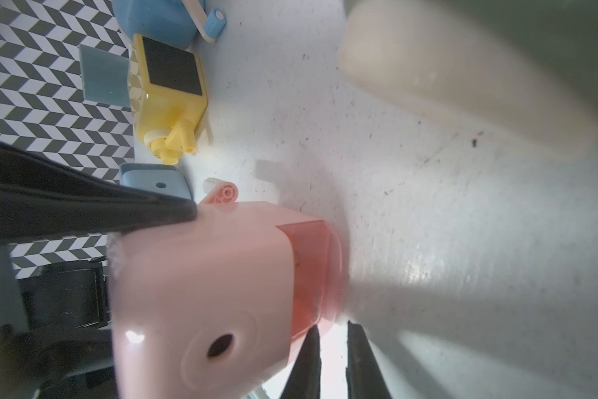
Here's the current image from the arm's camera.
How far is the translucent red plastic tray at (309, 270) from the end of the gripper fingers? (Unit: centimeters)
Roughly 2.4 cm.
